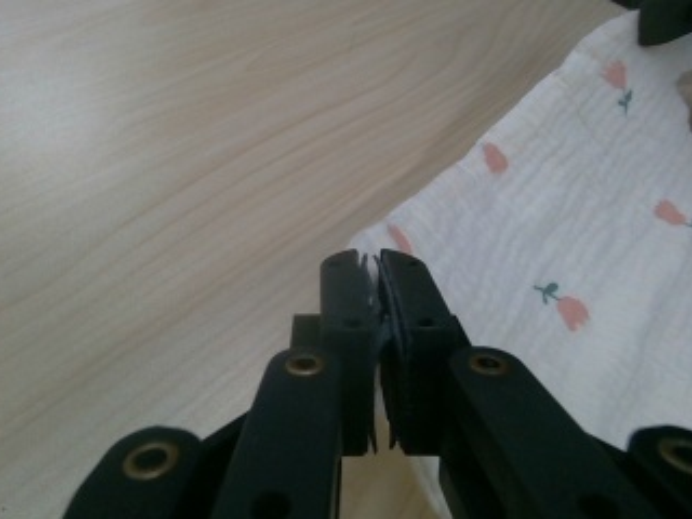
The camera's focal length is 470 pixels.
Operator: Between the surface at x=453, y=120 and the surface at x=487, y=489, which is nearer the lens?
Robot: That would be the surface at x=487, y=489.
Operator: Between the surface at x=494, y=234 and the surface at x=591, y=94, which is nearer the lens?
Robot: That would be the surface at x=494, y=234.
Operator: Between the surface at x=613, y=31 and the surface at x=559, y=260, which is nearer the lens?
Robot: That would be the surface at x=559, y=260.
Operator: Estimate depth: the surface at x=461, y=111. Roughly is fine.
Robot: Around 29 centimetres.
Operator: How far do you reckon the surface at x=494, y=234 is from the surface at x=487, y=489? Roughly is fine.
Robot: About 15 centimetres.
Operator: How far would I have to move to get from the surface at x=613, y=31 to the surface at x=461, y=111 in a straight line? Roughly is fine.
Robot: approx 8 centimetres
